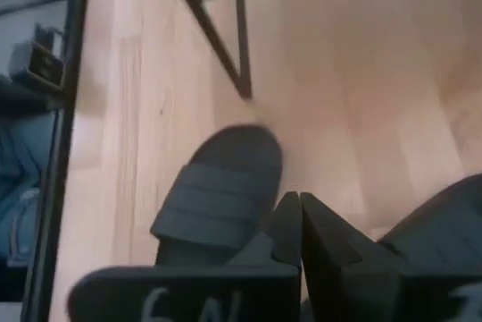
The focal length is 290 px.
(1) Q: fingertip offset to the black slide near x=477, y=227 in gripper frame?
[1] right: 13 centimetres, down: 6 centimetres and forward: 7 centimetres [2] left: 13 centimetres, down: 6 centimetres and forward: 7 centimetres [3] right: 13 centimetres, up: 6 centimetres and forward: 7 centimetres [4] left: 13 centimetres, up: 6 centimetres and forward: 7 centimetres
Solution: [1] right: 13 centimetres, down: 6 centimetres and forward: 7 centimetres
